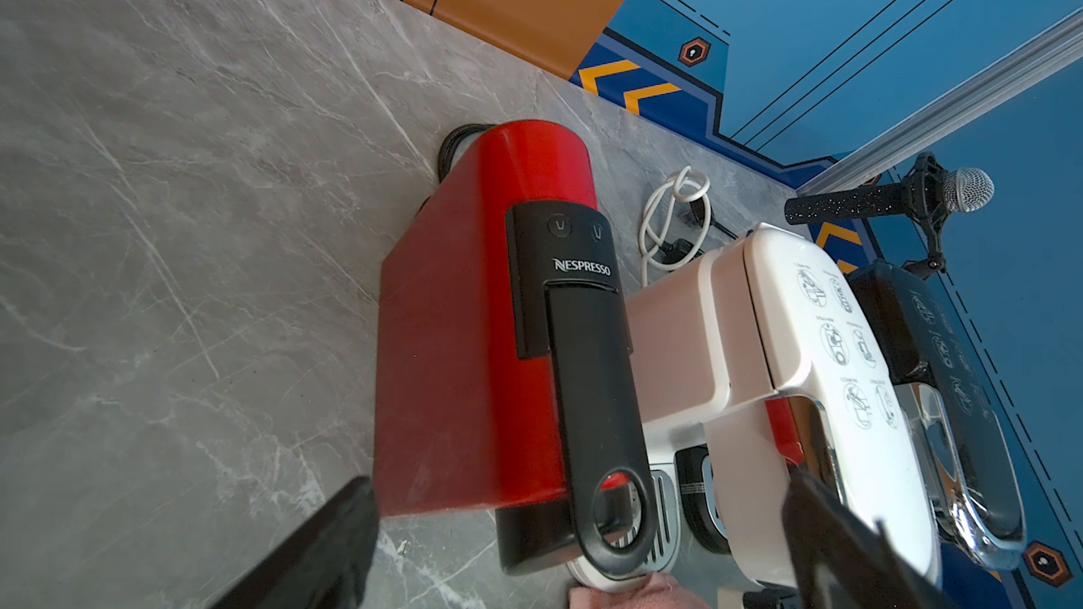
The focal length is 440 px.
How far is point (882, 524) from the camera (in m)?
0.214
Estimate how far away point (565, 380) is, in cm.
19.0
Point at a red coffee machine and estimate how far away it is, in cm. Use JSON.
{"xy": [508, 425], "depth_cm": 19.2}
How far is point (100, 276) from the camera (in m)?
0.272
